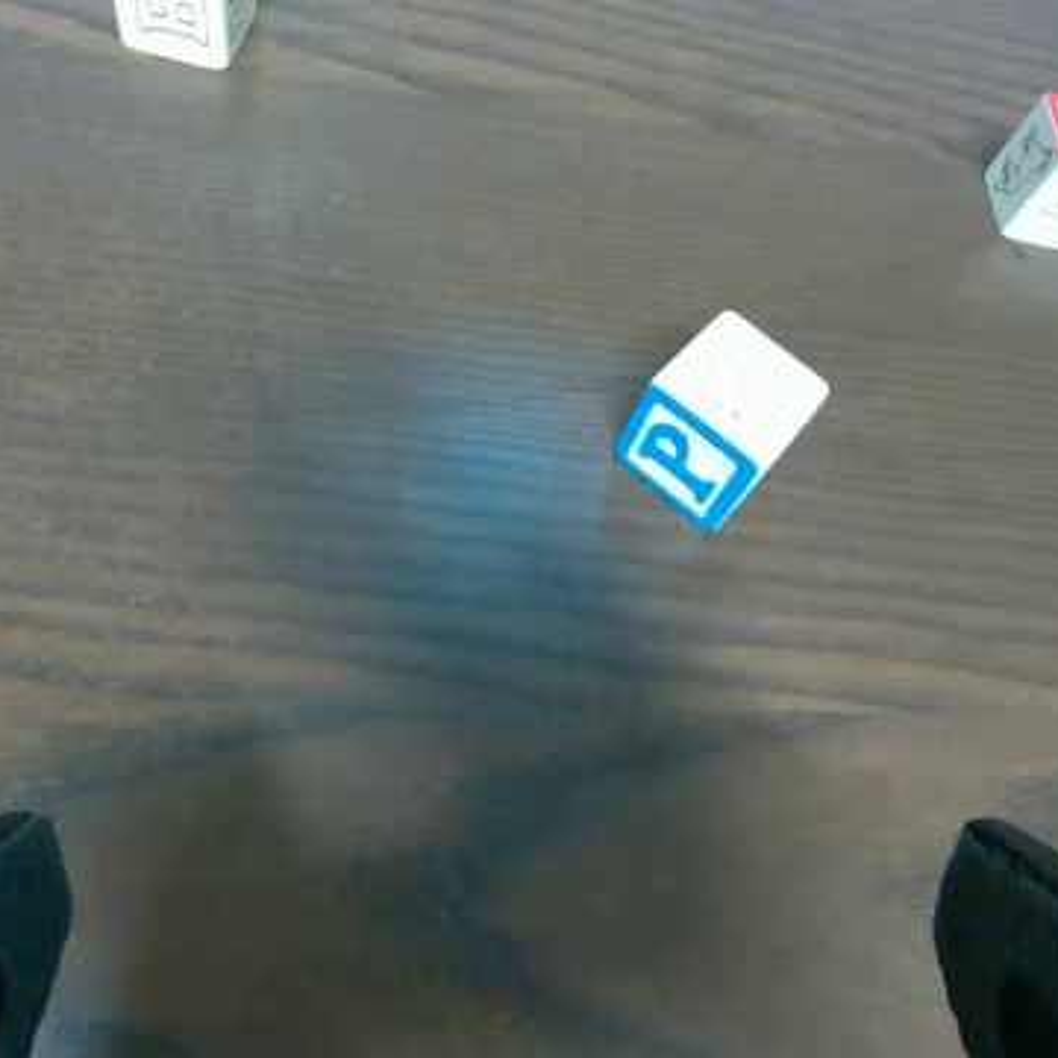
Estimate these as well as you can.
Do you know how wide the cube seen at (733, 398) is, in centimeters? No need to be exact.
3 centimeters
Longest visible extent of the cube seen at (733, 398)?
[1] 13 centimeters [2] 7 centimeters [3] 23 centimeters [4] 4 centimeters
4
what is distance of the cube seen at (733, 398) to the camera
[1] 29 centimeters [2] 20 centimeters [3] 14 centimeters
2
